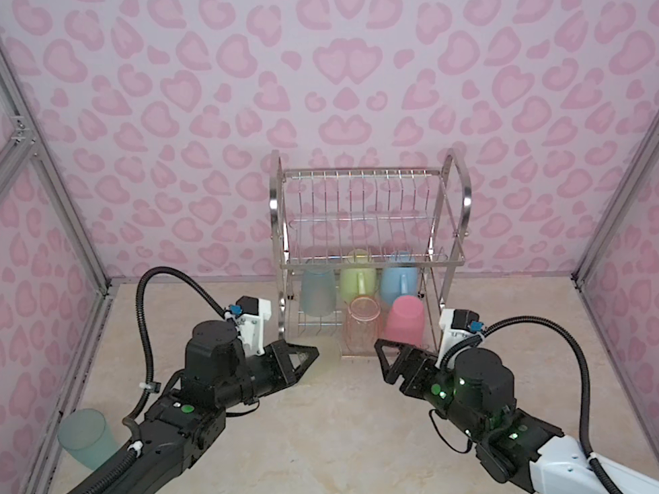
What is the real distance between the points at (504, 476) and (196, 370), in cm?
39.4
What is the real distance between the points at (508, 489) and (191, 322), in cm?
73.8
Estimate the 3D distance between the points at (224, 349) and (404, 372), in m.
0.263
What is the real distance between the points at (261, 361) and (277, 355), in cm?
2.9
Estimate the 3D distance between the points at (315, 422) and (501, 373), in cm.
46.4
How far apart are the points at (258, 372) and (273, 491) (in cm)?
30.6
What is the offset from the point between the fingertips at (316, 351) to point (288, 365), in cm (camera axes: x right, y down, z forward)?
-3.9, 1.5, -8.1
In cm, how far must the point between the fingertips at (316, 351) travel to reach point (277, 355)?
11.0
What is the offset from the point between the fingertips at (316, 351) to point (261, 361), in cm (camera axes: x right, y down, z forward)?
-7.7, 0.8, -8.0
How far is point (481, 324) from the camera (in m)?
0.704
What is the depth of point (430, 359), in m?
0.706
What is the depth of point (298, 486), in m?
0.903
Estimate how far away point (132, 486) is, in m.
0.503
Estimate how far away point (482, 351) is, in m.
0.636
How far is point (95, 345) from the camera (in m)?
1.133
